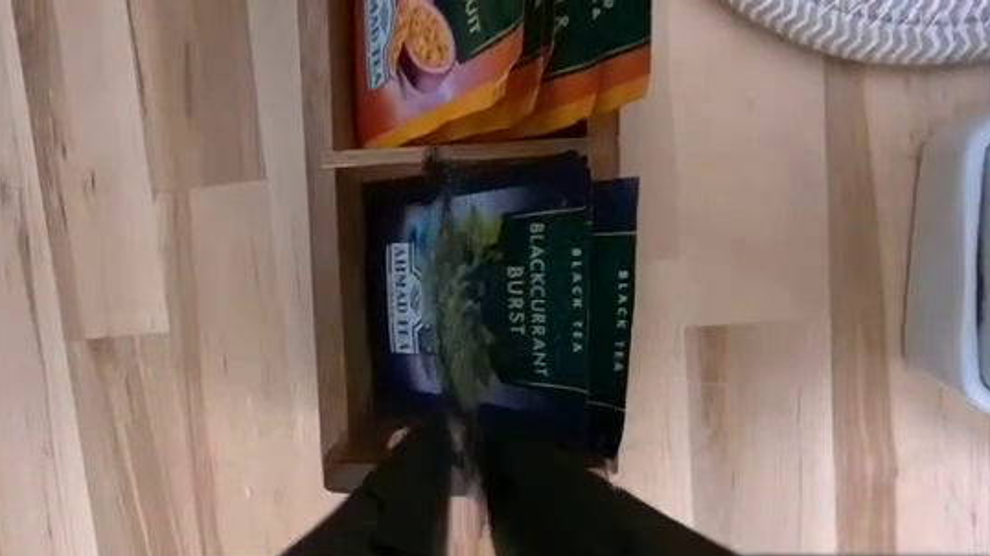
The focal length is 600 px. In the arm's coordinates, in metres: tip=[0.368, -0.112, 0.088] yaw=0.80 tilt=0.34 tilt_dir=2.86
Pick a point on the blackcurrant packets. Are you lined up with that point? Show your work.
Blackcurrant packets: pixel (527, 293)
Going straight down, the gripper lands at: (483, 402)
Offset right in the picture ≈ 0.010 m
Offset up in the picture ≈ 0.026 m
Picture right, in the arm's axes = (cos(yaw), sin(yaw)) = (cos(0.80), sin(0.80)) = (0.697, 0.717)
Picture up, in the arm's axes = (-sin(yaw), cos(yaw)) = (-0.717, 0.697)
Move = offset right × picture right + offset up × picture up = 0.010 × (0.697, 0.717) + 0.026 × (-0.717, 0.697) = (-0.012, 0.025) m
Goal = tip + move = (0.368, -0.112) + (-0.012, 0.025) = (0.356, -0.087) m
Length of the move = √((-0.012)² + 0.025²) = 0.028 m
Lined up (within 0.02 m)? 0.028 ≥ 0.02, so no
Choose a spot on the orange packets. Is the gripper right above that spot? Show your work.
Orange packets: pixel (451, 54)
Going straight down, the gripper lands at: (483, 402)
Offset right in the picture ≈ -0.008 m
Offset up in the picture ≈ 0.079 m
Picture right, in the arm's axes = (cos(yaw), sin(yaw)) = (cos(0.80), sin(0.80)) = (0.697, 0.717)
Picture up, in the arm's axes = (-sin(yaw), cos(yaw)) = (-0.717, 0.697)
Move = offset right × picture right + offset up × picture up = -0.008 × (0.697, 0.717) + 0.079 × (-0.717, 0.697) = (-0.062, 0.049) m
Goal = tip + move = (0.368, -0.112) + (-0.062, 0.049) = (0.306, -0.063) m
Length of the move = √((-0.062)² + 0.049²) = 0.079 m
Lined up (within 0.02 m)? 0.079 ≥ 0.02, so no
